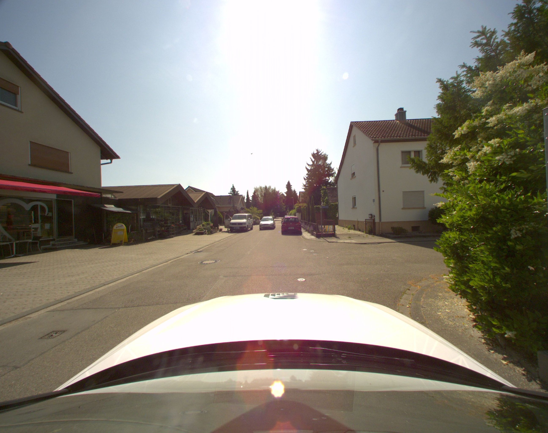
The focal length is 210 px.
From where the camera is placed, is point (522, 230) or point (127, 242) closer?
point (522, 230)

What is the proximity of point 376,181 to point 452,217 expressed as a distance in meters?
12.6

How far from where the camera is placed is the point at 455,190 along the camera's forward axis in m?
2.52

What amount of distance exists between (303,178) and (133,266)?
54299 millimetres

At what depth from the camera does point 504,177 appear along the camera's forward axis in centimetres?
229

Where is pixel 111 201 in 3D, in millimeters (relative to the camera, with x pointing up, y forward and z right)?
(1033, 15239, -12395)

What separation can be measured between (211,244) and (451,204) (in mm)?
11835

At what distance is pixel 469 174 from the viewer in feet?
9.22

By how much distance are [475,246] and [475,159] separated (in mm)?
1173

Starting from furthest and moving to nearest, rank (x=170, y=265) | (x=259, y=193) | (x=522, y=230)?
(x=259, y=193) > (x=170, y=265) > (x=522, y=230)

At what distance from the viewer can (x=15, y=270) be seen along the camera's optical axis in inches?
277

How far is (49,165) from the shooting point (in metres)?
11.5

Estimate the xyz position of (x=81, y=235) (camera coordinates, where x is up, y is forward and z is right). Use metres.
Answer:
(-1.28, 13.09, -12.50)

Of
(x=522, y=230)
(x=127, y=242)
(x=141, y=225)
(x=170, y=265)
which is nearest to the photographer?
(x=522, y=230)

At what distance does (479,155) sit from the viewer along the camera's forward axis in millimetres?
2607

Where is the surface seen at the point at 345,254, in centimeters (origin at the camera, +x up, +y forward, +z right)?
(-150, 791, 261)

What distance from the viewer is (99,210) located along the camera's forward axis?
14.2 m

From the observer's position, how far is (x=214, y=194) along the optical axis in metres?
53.1

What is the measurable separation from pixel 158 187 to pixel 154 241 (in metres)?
6.05

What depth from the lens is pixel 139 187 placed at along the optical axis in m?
18.9

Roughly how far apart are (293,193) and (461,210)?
66.0m

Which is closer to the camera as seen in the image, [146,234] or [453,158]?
[453,158]

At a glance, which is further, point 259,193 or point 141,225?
point 259,193
